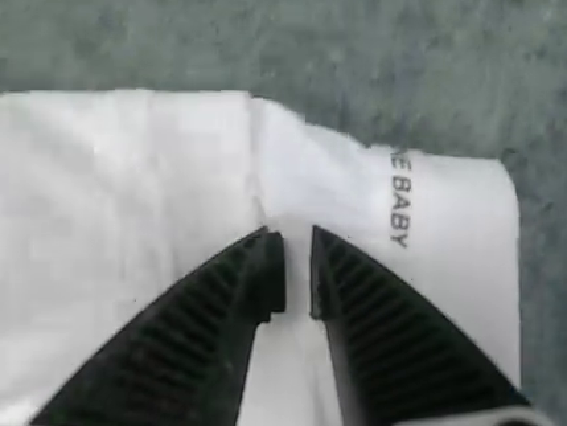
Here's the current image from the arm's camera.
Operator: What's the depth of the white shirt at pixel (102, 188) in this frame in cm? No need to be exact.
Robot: About 13 centimeters.
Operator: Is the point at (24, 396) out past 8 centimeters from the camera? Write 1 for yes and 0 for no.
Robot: 1
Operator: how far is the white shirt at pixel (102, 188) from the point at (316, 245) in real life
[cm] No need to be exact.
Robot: About 5 centimeters.
